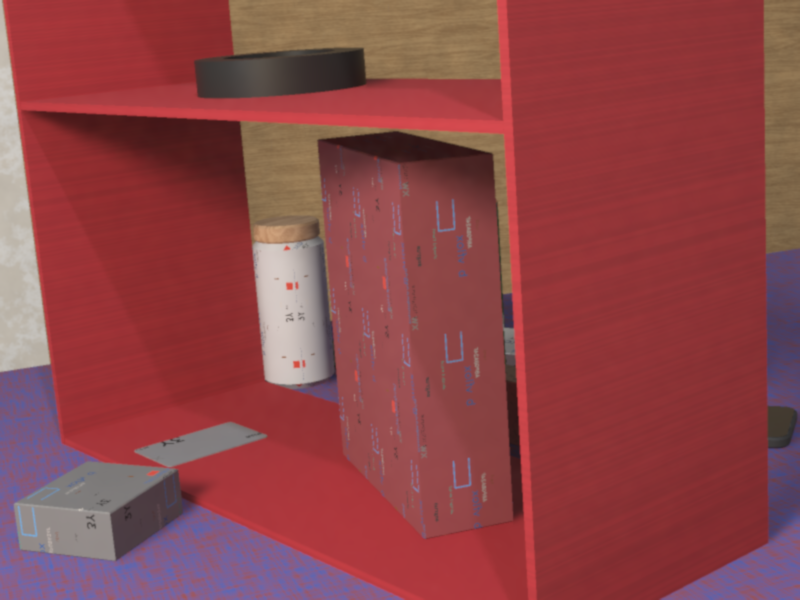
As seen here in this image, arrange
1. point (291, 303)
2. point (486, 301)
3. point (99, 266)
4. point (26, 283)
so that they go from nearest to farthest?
point (486, 301), point (99, 266), point (291, 303), point (26, 283)

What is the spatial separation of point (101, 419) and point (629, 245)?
0.547m

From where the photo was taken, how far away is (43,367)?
4.236ft

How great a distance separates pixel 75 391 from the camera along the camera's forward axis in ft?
3.459

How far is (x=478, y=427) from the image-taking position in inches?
31.78

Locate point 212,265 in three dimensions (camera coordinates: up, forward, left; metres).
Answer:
(0.029, 1.121, 0.156)

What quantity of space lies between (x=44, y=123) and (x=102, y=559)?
35.2 centimetres

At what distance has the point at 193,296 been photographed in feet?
3.651

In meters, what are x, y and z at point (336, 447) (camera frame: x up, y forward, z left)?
(-0.108, 0.986, 0.046)

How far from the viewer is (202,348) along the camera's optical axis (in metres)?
1.125

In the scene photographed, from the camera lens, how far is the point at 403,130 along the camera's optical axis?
4062 mm

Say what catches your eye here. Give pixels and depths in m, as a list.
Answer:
- jar (293, 301): 1.138 m
- box (419, 325): 0.782 m

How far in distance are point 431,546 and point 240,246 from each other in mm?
416

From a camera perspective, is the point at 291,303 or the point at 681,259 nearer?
the point at 681,259

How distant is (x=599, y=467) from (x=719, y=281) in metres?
0.126

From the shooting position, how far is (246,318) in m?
1.150

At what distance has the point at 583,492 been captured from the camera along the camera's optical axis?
0.672 meters

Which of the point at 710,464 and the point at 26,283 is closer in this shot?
the point at 710,464
